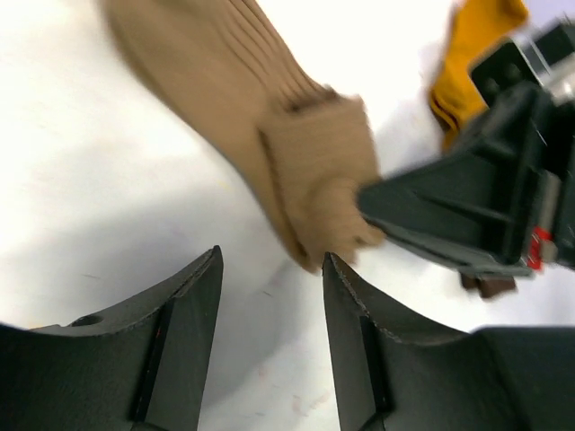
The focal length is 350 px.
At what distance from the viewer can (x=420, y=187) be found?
0.177 metres

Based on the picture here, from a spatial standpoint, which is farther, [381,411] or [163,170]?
[163,170]

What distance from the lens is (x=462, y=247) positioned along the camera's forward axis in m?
0.170

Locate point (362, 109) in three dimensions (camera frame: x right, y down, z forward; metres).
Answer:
(0.036, -0.051, 0.165)

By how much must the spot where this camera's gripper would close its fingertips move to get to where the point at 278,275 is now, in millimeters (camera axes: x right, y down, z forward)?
(2, 11, 29)

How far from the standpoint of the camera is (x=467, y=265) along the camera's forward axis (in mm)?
187

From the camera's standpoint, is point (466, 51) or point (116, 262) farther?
point (466, 51)

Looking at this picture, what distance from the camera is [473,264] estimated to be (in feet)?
0.602

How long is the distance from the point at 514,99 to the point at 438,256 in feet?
0.303

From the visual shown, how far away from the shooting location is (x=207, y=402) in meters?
0.147

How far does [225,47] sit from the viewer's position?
0.163m

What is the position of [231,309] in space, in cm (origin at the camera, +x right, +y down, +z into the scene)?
(-2.5, 4.2, 16.0)

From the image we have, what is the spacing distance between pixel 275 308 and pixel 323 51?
16.1 cm

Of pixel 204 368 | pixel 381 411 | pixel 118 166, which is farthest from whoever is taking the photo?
pixel 118 166

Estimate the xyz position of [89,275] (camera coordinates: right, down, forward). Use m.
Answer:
(-0.072, 0.021, 0.128)

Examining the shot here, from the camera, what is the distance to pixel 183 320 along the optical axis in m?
0.094

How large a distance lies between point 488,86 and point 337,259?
0.189m

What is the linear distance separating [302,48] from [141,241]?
149 mm

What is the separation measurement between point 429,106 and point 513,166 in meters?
0.136

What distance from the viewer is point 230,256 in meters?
0.163

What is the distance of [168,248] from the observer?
0.480ft

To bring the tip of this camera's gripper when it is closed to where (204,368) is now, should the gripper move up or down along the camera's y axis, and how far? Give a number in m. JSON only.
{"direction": "down", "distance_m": 0.033}

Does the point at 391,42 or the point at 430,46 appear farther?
the point at 430,46

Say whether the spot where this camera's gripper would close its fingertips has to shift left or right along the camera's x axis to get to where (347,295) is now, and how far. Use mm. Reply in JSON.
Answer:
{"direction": "right", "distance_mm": 22}

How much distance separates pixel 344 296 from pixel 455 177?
11.9 centimetres

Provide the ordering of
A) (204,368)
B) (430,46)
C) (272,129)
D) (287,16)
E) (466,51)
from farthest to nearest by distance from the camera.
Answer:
(466,51), (430,46), (287,16), (272,129), (204,368)

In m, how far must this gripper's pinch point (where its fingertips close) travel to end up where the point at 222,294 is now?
0.030
